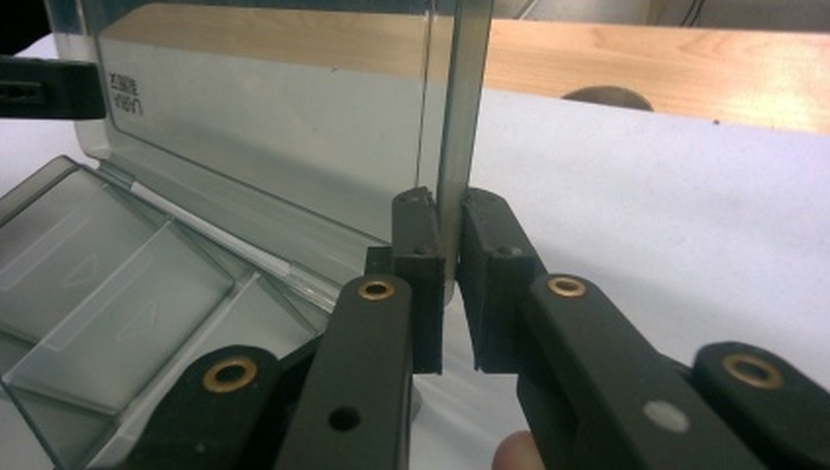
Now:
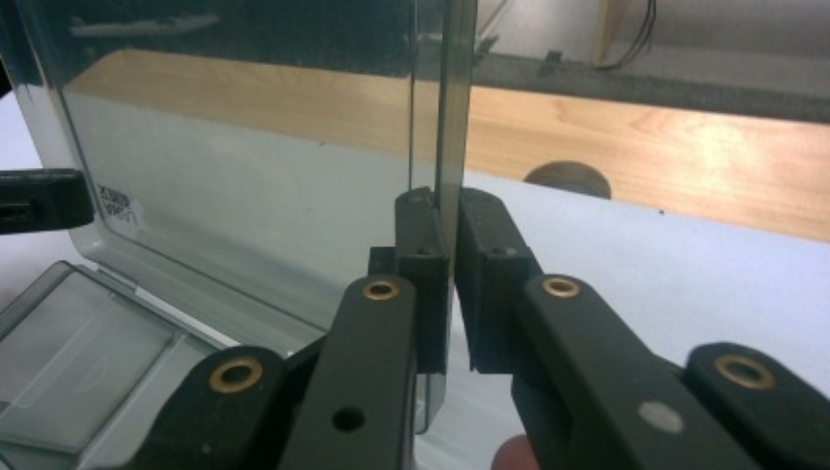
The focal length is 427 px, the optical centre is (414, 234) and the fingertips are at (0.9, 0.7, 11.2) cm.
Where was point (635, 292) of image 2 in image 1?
[682, 204]
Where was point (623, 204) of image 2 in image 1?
[669, 116]
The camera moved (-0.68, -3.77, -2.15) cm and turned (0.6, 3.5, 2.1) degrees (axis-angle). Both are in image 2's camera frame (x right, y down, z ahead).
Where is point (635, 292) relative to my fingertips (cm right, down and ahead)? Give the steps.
In image 1: (682, 204)
Lens distortion: small
Corrected for the turn = (682, 204) rotated by (-0.6, -3.5, -2.1) degrees = (646, 200)
Shift in y = 200 − 292 = -92 px
Pixels from centre = 200 − 234 = -34 px
Depth = (focal length × move down − pixels from centre × move ahead) / shift = (427 × (-3.77) − (-34) × (-2.15)) / (-92) = (-1609.79 − 73.1) / (-92) = -1682.89 / (-92) = 18.3 cm
Right of the camera = (x − centre x) × depth / focal length = (635 − 414) × 18.3 / 427 = 9.5 cm
Down from the camera = (y − centre y) × depth / focal length = (292 − 234) × 18.3 / 427 = 2.5 cm
Offset = (right, down, depth) − fingertips = (9.5, 2.5, 18.3) − (0.9, 0.7, 11.2) = (8.6, 1.8, 7.1) cm
Is that point where the fingertips would close? no
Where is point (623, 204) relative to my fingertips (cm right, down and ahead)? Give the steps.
In image 1: (669, 116)
Lens distortion: small
Corrected for the turn = (669, 116) rotated by (-0.6, -3.5, -2.1) degrees = (630, 116)
Shift in y = 116 − 204 = -88 px
Pixels from centre = 116 − 234 = -118 px
Depth = (focal length × move down − pixels from centre × move ahead) / shift = (427 × (-3.77) − (-118) × (-2.15)) / (-88) = (-1609.79 − 253.7) / (-88) = -1863.49 / (-88) = 21.2 cm
Right of the camera = (x − centre x) × depth / focal length = (623 − 414) × 21.2 / 427 = 10.4 cm
Down from the camera = (y − centre y) × depth / focal length = (204 − 234) × 21.2 / 427 = -1.5 cm
Offset = (right, down, depth) − fingertips = (10.4, -1.5, 21.2) − (0.9, 0.7, 11.2) = (9.5, -2.2, 10.0) cm
Is that point where the fingertips would close? no
